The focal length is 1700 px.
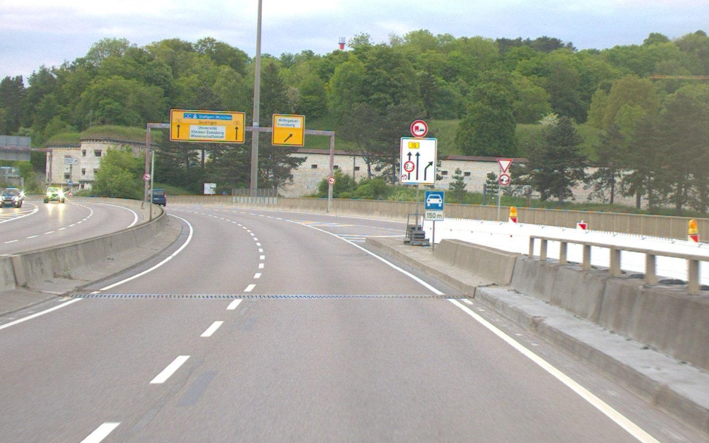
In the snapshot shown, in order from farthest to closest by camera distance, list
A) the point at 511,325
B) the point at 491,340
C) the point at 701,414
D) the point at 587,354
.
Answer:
the point at 511,325
the point at 491,340
the point at 587,354
the point at 701,414

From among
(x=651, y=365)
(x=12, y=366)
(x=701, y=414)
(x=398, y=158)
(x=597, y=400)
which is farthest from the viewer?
(x=398, y=158)

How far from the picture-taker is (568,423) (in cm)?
1299

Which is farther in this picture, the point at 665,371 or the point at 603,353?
the point at 603,353

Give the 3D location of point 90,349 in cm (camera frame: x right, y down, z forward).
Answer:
(-299, 144, 1935)

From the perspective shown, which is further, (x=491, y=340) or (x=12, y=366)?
(x=491, y=340)

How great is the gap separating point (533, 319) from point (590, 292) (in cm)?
98

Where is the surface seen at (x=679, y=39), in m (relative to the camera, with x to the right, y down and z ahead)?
(2.29, -1.27, 11.95)

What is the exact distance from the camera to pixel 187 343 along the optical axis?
797 inches

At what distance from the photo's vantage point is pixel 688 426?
12.6m

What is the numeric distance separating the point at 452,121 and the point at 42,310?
33.4m

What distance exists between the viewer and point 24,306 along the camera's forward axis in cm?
2634

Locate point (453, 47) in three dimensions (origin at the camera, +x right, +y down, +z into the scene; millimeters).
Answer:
(3374, -5911, 58273)

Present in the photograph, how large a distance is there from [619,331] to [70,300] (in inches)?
470

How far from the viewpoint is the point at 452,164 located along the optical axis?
5825 centimetres

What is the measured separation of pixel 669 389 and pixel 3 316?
13084 millimetres

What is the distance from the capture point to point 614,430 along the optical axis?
39.8 ft

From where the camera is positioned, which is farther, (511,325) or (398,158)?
(398,158)

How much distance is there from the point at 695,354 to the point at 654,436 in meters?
4.21

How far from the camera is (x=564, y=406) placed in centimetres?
1393

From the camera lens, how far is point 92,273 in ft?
123

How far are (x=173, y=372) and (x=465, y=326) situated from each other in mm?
7803

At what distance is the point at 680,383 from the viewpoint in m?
14.0
